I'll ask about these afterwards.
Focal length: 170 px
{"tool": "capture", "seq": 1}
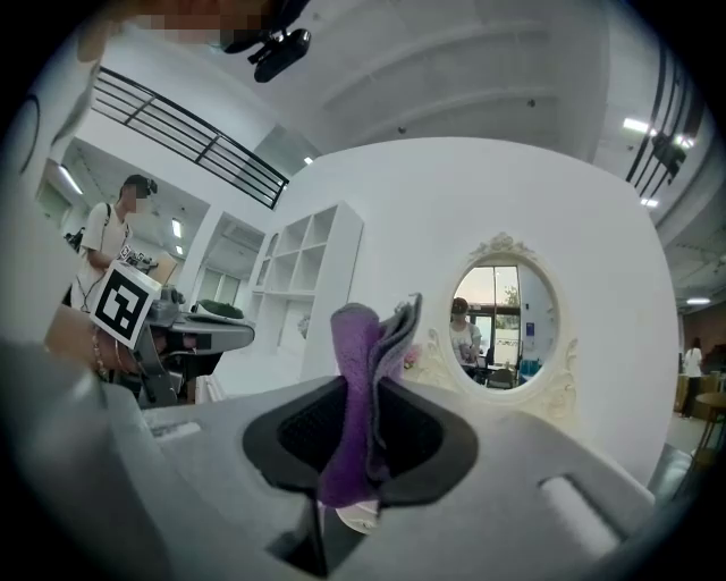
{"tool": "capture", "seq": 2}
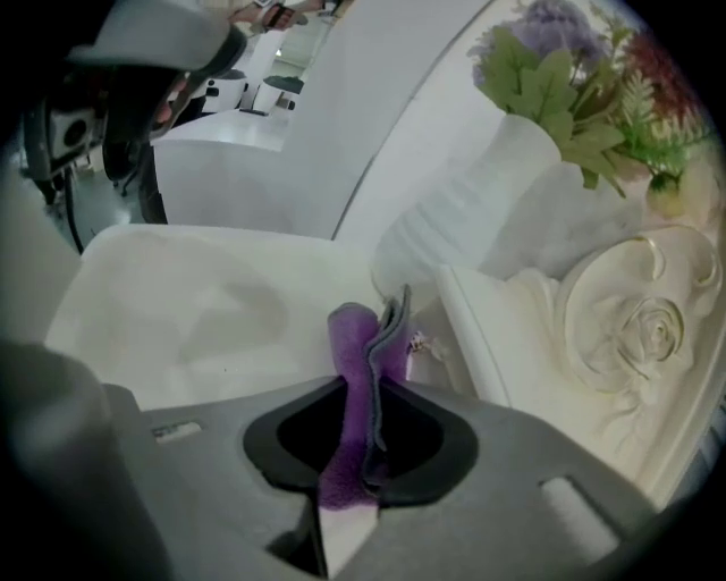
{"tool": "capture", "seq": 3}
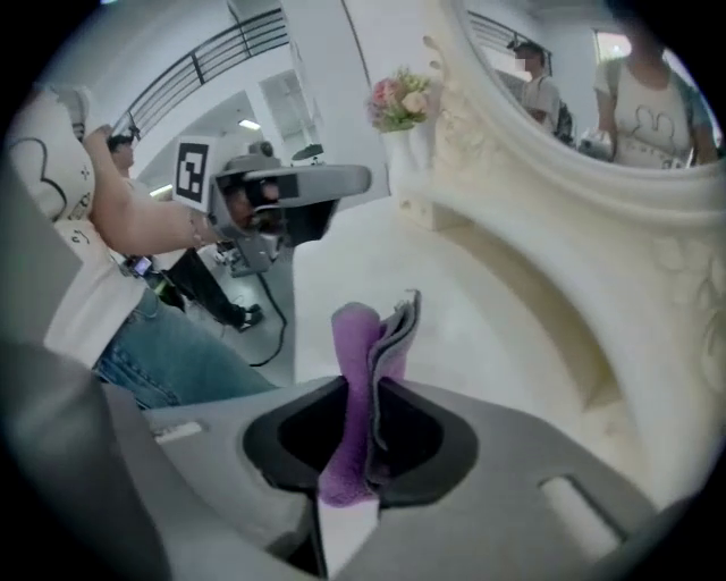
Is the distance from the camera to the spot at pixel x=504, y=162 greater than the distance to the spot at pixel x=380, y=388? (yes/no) yes
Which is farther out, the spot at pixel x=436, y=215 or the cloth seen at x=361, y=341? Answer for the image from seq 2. the spot at pixel x=436, y=215
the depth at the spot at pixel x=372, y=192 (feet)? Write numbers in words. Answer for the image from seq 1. four feet
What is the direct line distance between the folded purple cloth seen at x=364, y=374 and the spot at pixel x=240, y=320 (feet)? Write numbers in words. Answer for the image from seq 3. six feet
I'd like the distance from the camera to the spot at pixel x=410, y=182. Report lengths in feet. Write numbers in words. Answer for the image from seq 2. one foot
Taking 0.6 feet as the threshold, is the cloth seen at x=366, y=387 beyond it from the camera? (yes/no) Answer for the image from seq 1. no
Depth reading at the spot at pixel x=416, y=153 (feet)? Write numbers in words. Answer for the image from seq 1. four feet
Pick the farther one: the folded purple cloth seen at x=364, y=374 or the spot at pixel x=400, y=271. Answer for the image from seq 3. the spot at pixel x=400, y=271
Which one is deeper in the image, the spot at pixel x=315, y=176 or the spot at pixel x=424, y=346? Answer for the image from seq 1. the spot at pixel x=315, y=176
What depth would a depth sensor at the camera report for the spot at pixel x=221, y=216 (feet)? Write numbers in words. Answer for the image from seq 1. seven feet
